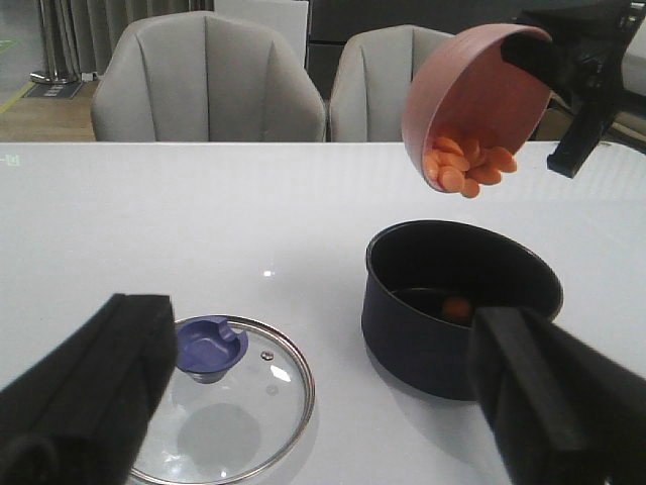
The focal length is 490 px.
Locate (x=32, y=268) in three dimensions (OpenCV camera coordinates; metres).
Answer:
(-0.314, 0.052, 0.539)

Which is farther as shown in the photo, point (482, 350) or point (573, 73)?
point (573, 73)

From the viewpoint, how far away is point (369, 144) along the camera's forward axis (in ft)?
3.119

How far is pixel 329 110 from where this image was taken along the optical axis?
1.116 meters

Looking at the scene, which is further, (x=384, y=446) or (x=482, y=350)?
(x=384, y=446)

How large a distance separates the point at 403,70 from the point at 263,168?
58.3cm

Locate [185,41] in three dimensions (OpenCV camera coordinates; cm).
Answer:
(-30.4, -39.1, 109.4)

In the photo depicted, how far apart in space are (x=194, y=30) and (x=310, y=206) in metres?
0.618

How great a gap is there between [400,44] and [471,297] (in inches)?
33.92

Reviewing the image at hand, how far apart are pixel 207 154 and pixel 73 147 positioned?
0.708 feet

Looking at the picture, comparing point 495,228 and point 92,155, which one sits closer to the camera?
point 495,228

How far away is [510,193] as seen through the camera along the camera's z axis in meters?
0.811

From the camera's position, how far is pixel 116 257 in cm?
56.8

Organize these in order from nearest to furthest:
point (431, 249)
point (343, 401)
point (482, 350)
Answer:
point (482, 350), point (343, 401), point (431, 249)

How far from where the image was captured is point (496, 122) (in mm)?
429

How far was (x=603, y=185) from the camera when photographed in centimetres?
87.2

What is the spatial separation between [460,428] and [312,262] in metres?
0.255

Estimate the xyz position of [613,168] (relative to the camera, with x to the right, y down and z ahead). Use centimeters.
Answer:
(54.8, -9.8, 94.5)

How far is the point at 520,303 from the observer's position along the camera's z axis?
0.485 metres

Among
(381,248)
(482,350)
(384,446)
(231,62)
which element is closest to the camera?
(482,350)

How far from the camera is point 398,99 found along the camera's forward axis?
123.7cm

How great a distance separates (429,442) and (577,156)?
0.240 meters

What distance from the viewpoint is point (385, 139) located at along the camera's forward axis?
1.250 meters
